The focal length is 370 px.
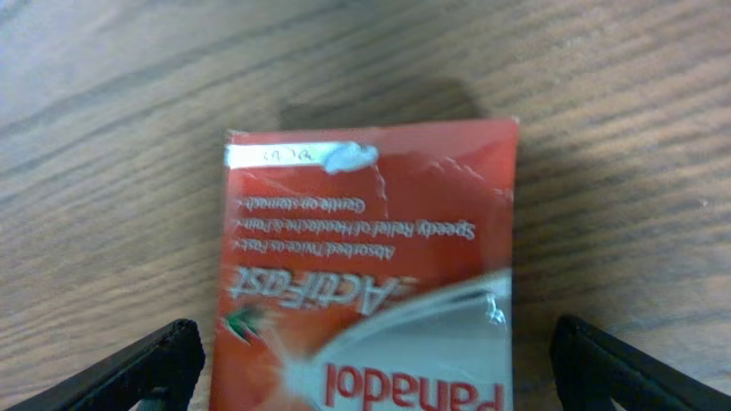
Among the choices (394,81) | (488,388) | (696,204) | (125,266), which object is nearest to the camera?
(488,388)

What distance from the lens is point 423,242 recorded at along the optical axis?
80 millimetres

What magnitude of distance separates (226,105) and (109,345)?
10.6 cm

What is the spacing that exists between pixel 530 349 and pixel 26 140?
0.23 m

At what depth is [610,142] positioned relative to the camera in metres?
0.10

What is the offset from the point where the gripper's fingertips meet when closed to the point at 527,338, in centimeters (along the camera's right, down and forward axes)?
(4.5, 0.3, 0.7)

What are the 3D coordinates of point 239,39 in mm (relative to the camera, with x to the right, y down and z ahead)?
(-51, -65, 143)

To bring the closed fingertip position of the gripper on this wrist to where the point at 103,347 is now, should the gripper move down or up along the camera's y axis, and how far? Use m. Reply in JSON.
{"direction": "down", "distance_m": 0.023}

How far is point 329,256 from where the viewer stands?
0.09m

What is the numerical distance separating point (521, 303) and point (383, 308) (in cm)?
4.7

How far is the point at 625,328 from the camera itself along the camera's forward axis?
0.10 metres

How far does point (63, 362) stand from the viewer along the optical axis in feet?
0.50

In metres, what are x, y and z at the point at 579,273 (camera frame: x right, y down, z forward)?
(0.058, 0.018, 0.101)

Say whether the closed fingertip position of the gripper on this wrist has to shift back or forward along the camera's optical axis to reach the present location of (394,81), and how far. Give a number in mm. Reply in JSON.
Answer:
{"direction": "forward", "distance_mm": 28}

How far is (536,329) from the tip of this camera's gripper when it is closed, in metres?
0.05

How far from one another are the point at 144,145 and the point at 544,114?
15.1 cm

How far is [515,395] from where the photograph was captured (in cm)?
10.2

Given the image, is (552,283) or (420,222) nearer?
(420,222)

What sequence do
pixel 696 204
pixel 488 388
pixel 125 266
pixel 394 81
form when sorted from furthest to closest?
pixel 125 266
pixel 394 81
pixel 696 204
pixel 488 388

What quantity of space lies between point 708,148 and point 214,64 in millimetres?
163

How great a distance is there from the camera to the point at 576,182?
0.340ft

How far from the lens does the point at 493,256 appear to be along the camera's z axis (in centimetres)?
7.6

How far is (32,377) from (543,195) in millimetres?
212

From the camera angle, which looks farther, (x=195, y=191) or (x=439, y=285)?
(x=195, y=191)

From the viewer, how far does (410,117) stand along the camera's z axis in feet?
0.39

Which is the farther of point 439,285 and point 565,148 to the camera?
point 565,148

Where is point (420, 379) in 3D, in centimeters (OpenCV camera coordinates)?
(1.1, 3.6, 7.6)
